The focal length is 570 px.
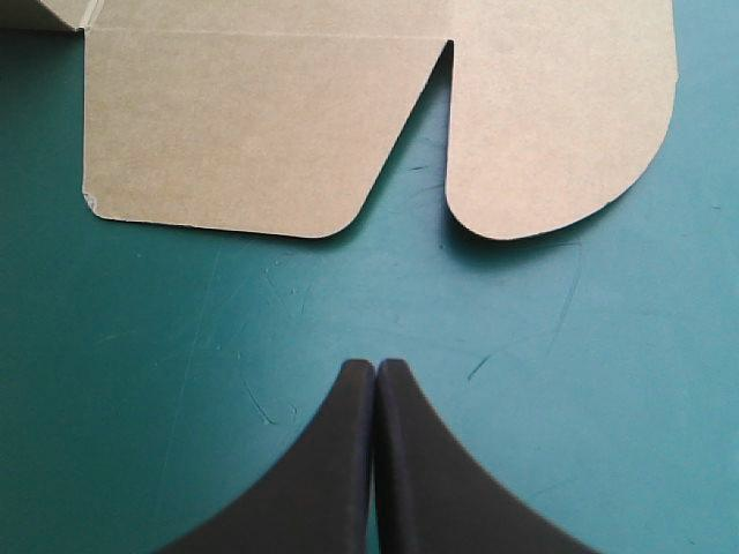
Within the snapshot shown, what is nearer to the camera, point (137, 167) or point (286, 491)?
point (286, 491)

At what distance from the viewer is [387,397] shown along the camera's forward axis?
99mm

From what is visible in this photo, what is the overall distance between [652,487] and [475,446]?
0.059m

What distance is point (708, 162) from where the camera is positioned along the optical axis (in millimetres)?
233

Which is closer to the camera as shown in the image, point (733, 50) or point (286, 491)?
point (286, 491)

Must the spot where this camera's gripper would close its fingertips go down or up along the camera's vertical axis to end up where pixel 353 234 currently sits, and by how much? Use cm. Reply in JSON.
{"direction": "up", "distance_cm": 3.8}

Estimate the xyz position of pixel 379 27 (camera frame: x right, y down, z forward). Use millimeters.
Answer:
(5, -102, 263)

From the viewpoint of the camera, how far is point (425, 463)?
80mm

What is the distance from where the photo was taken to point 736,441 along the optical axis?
195 mm

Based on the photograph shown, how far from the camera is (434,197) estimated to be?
0.235m

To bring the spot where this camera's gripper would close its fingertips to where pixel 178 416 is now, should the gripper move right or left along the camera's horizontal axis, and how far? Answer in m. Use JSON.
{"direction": "left", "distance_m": 0.071}

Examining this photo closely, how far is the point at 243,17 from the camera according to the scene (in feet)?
0.896

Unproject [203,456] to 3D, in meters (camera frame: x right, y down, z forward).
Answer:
(-0.058, 0.073, 0.204)

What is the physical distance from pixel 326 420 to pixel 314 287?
0.135 metres

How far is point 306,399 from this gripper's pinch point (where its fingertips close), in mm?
93

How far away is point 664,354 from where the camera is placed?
0.207m

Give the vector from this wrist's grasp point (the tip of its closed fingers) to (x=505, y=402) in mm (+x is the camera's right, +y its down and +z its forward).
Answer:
(48, 22, 82)

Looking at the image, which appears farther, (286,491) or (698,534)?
(698,534)

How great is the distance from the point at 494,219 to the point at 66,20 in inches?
8.66

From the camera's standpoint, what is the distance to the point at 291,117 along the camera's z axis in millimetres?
251

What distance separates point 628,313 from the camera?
21.3 cm

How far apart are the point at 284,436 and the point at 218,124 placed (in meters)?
0.137

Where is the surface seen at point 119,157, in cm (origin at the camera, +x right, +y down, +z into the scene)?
(-10.9, -4.1, 25.1)

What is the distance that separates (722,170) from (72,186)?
271 millimetres

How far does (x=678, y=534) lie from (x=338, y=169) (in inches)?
7.00
